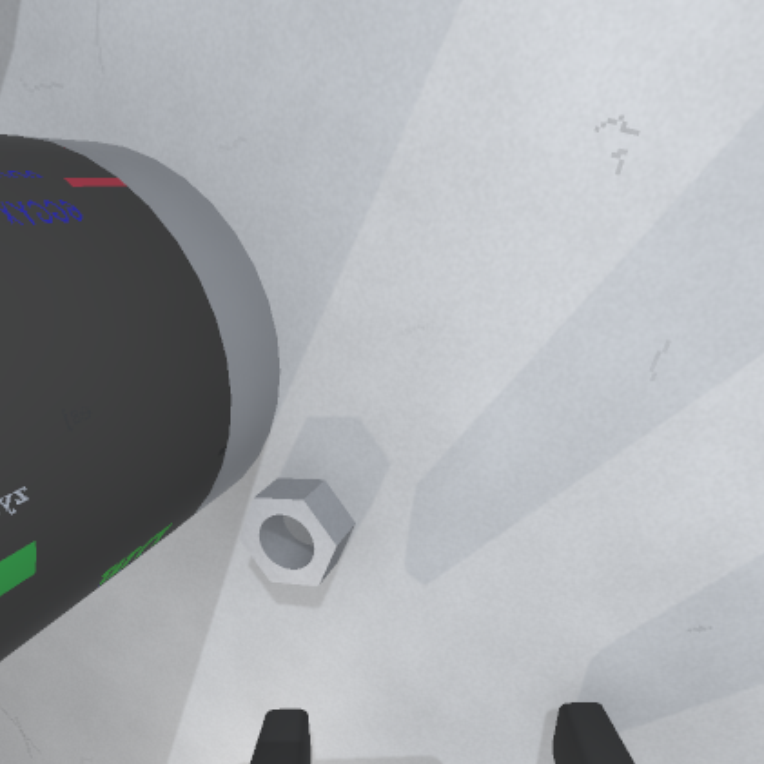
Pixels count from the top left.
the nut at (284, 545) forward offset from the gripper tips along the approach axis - 0.8 inches
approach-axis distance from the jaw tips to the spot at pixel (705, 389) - 0.3 inches
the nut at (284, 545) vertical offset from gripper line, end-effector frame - up: 0.9 inches
